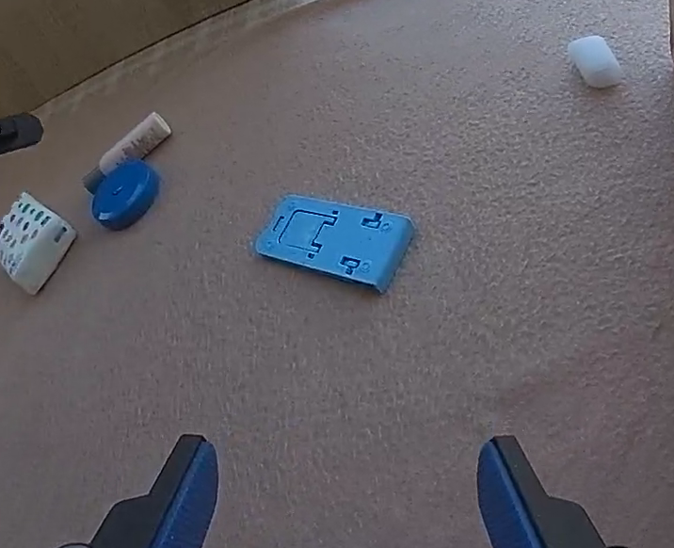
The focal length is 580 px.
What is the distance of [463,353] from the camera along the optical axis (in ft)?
0.732

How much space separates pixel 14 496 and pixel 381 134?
11.61 inches

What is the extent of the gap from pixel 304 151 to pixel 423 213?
8.8 cm

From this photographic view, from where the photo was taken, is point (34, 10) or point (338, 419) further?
point (34, 10)

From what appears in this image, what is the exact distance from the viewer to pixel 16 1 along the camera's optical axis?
43.0cm

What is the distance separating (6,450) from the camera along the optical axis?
12.05 inches

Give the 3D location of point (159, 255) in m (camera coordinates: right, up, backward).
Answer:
(-0.102, 0.011, -0.324)

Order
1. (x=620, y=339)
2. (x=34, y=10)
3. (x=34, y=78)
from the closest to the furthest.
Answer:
(x=620, y=339), (x=34, y=10), (x=34, y=78)

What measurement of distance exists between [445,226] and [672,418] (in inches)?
5.03

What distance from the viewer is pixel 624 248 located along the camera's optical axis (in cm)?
21.5

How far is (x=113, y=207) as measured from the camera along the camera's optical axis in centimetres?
34.6

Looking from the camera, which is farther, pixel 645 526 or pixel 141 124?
pixel 141 124

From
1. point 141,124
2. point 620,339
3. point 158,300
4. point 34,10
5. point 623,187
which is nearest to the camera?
point 620,339

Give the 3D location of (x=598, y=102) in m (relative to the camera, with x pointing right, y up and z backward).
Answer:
(0.126, 0.085, -0.254)

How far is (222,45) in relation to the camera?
0.414m

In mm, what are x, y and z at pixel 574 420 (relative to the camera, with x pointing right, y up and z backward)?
(86, -52, -192)

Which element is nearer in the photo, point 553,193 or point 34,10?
point 553,193

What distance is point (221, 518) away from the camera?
0.754 feet

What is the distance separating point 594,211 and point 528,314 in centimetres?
5.5

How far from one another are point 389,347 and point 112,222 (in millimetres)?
206

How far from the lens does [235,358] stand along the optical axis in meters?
0.267

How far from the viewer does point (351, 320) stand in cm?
25.2

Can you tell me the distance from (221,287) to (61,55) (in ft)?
1.138
